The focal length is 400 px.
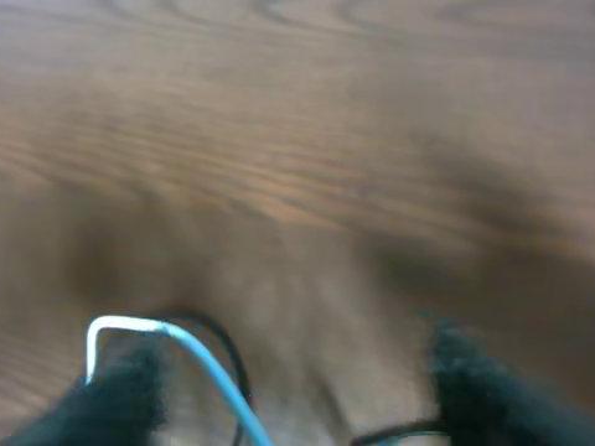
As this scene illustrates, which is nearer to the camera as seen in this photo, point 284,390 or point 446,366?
point 446,366

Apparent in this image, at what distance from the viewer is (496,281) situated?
0.29 m

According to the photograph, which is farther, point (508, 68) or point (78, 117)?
point (78, 117)

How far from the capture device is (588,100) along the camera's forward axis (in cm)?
33.8

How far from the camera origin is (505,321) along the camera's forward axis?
0.902 ft

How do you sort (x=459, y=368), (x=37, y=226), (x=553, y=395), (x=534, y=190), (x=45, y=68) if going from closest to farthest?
(x=459, y=368) < (x=553, y=395) < (x=534, y=190) < (x=37, y=226) < (x=45, y=68)

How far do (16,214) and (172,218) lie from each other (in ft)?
0.50

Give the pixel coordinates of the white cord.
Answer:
[196,353]

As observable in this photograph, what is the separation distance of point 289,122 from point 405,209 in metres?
0.13

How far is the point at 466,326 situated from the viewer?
0.28 m

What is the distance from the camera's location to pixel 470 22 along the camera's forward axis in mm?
388

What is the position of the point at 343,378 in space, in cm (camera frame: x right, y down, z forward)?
(3.1, 10.5, 27.1)

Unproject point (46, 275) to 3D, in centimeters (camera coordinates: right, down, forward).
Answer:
(-21.0, 4.4, 32.8)

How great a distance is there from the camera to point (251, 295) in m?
0.30

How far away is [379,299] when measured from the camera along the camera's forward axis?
0.953 ft

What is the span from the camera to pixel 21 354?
303 millimetres

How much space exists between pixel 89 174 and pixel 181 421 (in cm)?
23.4

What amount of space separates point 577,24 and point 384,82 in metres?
0.18
